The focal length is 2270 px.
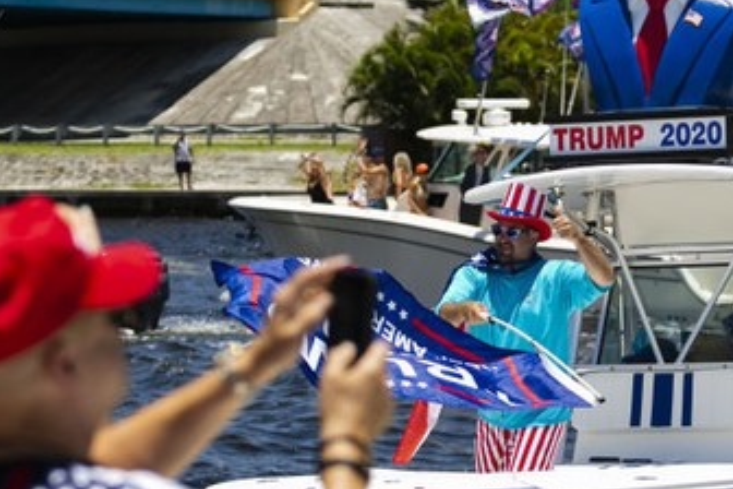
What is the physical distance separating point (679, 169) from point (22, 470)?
285 inches

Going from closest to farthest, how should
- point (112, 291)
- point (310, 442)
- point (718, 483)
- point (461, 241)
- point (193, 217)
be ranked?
point (112, 291) < point (718, 483) < point (310, 442) < point (461, 241) < point (193, 217)

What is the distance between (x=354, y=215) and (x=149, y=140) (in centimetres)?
4558

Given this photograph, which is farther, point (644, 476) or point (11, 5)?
point (11, 5)

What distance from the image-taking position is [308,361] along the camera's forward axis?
32.2 ft

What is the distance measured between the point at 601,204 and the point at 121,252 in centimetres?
783

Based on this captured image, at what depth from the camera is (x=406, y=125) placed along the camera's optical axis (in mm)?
64907

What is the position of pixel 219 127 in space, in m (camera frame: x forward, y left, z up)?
(74.04, 4.78, 3.80)

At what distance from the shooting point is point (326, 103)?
261 ft

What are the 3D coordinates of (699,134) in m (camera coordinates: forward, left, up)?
(10.64, -1.57, 0.52)

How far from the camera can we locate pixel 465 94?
207 ft

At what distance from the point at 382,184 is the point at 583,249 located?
21.2m

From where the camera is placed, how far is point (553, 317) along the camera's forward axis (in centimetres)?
1086

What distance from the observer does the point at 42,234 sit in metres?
3.34

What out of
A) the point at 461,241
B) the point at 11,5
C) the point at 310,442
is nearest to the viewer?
the point at 310,442

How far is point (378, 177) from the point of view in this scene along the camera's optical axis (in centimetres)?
3178

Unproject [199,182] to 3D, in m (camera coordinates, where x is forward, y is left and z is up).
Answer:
(63.49, 4.64, 1.73)

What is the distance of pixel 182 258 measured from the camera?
4432 centimetres

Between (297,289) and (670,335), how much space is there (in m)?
7.52

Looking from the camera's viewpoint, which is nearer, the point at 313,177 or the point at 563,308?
the point at 563,308

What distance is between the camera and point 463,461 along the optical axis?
19525mm

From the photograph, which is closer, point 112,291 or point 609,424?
point 112,291

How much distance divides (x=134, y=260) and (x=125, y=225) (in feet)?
175
